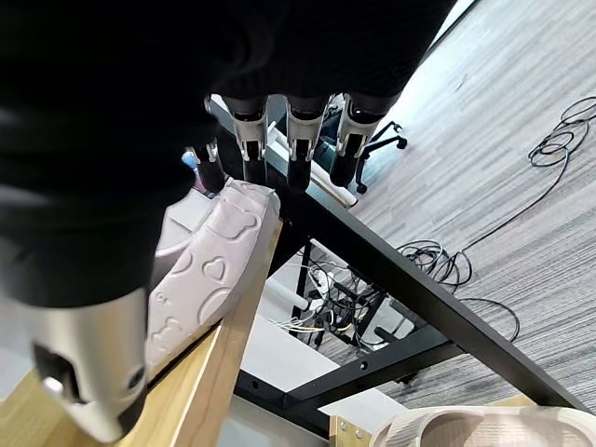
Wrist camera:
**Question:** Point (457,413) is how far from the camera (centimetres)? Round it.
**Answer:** Depth: 41 centimetres.

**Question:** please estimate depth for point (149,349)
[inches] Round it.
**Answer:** It's about 6 inches away.

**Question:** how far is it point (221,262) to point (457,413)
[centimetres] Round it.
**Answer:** About 44 centimetres.

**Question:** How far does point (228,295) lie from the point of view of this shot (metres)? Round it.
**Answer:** Close to 0.15 metres.

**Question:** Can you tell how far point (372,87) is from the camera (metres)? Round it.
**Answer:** Close to 0.08 metres.

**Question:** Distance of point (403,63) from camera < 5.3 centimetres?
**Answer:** no

